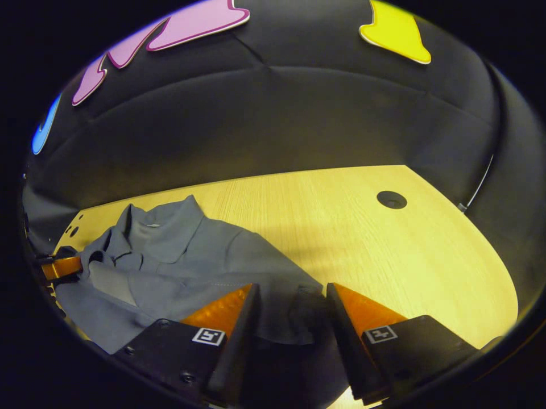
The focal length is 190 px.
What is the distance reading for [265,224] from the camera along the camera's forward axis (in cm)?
25.8

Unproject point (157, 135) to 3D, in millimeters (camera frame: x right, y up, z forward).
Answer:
(-202, 135, 247)

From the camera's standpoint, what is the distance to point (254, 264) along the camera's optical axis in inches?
7.12

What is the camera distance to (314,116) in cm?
26.0

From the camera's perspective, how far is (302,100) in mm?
234

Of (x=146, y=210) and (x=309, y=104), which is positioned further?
(x=146, y=210)

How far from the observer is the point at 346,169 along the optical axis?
36.1cm

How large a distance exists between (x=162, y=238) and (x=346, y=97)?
15.10 inches

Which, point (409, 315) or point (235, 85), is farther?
point (235, 85)

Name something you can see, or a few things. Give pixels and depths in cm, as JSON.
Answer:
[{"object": "shirt", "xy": [181, 255], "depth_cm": 21.7}]

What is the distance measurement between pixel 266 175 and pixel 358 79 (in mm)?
271

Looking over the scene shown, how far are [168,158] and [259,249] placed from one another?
257 millimetres

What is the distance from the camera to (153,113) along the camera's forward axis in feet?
0.686

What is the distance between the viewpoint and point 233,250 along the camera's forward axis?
0.202m

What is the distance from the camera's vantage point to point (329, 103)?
0.238 meters

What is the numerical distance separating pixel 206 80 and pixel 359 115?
0.255 meters

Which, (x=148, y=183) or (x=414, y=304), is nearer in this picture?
(x=414, y=304)

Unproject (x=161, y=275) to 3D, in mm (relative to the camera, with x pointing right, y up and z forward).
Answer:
(-151, -104, 192)
